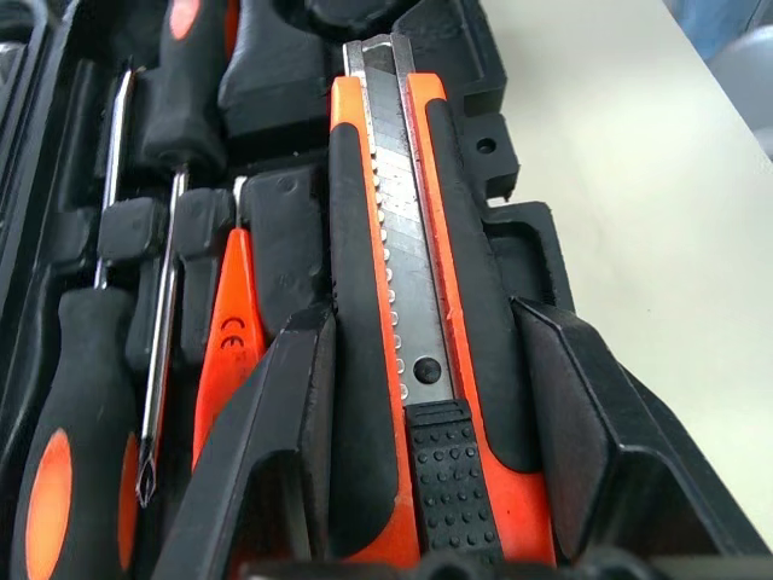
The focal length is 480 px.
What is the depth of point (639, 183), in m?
0.136
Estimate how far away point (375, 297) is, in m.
0.093
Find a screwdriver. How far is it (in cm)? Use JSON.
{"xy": [76, 512], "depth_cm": 10.0}
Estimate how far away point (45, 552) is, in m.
0.097
